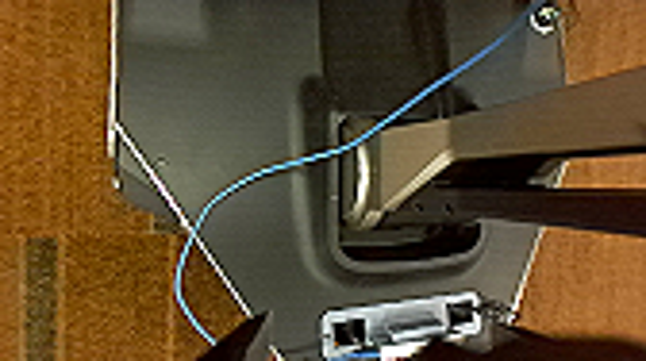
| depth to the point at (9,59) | 57.1 cm |
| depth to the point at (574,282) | 97.0 cm |
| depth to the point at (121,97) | 36.1 cm |
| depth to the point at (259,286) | 38.5 cm |
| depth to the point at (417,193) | 29.5 cm |
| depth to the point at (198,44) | 38.7 cm |
